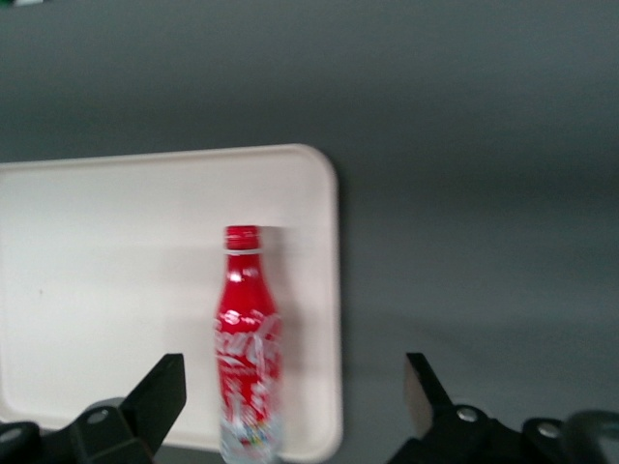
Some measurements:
Give the pixel coordinates of the tray. Answer: (x=106, y=290)
Can you tell how far the bottle is from the camera in inches? Answer: 11.1
